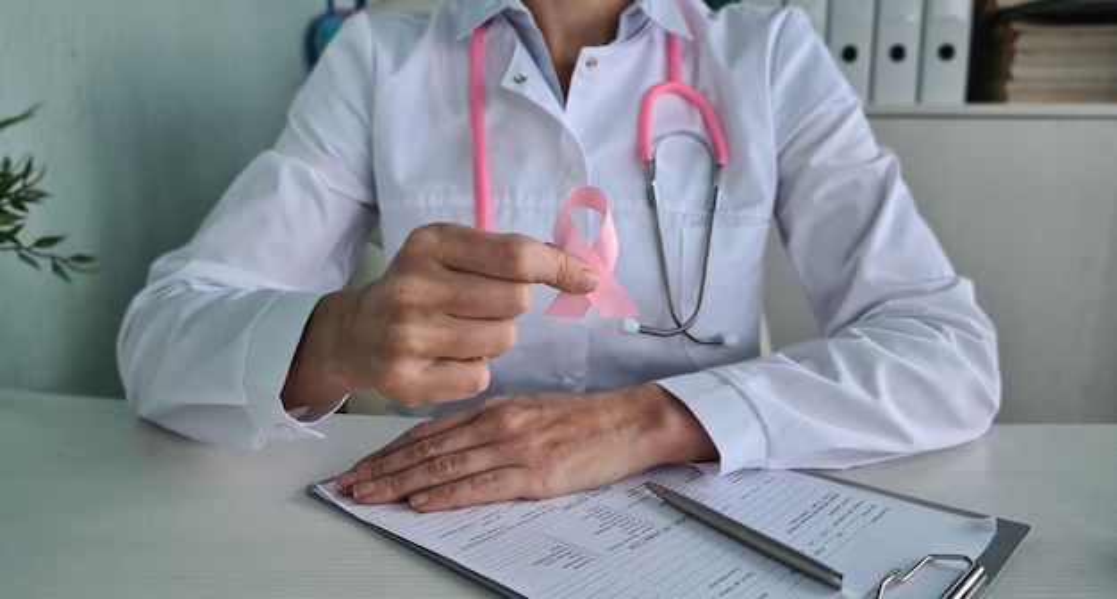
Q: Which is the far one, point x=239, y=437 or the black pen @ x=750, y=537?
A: Point x=239, y=437.
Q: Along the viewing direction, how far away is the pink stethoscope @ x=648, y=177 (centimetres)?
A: Around 105.0 cm.
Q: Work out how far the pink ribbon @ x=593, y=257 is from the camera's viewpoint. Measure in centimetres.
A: Around 71.2 cm.
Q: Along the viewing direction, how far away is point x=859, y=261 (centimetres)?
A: Around 102.9 cm.
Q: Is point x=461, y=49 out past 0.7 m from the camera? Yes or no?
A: Yes.
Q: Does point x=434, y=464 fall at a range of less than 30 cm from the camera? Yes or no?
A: No.
